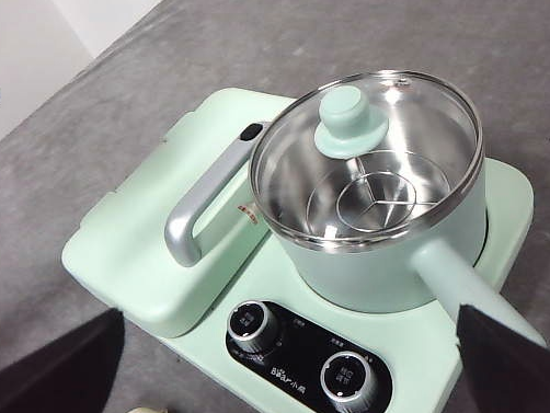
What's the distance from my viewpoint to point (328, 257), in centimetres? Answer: Point (328, 257) sits about 30 centimetres away.
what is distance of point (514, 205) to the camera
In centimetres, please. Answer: Somewhere near 36 centimetres.
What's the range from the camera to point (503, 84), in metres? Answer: It's roughly 0.52 metres from the lens.
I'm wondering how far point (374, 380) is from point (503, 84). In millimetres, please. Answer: Straight line: 367 millimetres.
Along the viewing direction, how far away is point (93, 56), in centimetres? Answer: It's about 160 centimetres away.
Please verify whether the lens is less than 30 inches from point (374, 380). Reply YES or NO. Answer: YES
